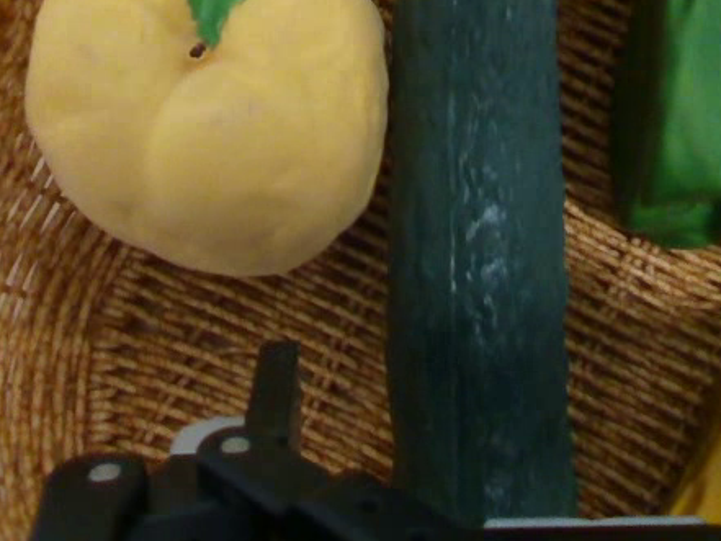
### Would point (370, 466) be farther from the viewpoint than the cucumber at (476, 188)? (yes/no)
Yes.

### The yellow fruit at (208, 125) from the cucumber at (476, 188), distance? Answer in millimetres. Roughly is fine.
55 millimetres.

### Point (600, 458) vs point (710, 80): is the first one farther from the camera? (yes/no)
Yes.

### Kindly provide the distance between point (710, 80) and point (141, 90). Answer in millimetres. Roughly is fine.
117 millimetres.

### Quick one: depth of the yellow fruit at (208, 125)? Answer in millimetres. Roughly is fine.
194 millimetres.

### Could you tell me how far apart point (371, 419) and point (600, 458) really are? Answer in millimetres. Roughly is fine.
59 millimetres.

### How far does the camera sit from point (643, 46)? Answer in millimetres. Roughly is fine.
229 millimetres.

